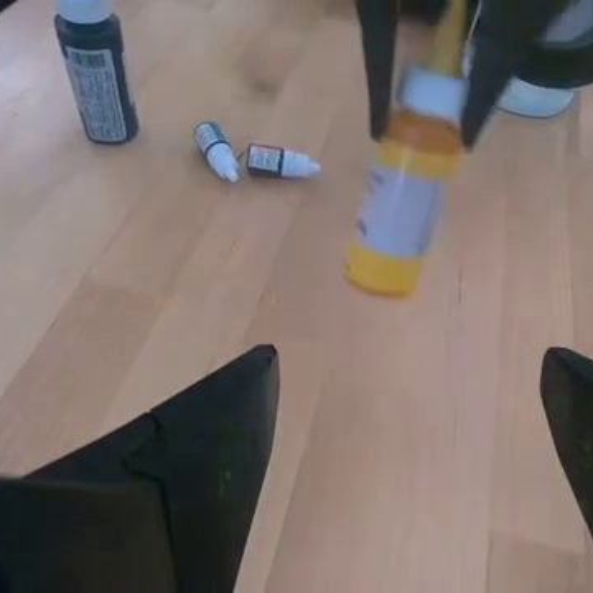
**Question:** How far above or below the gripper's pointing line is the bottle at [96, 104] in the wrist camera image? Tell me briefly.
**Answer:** Roughly 2.0 inches up.

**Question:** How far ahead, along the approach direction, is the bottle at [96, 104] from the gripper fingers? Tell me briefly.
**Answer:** 10.1 inches more.

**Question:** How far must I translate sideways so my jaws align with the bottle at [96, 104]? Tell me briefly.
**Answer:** 7.0 inches to the left, more or less.

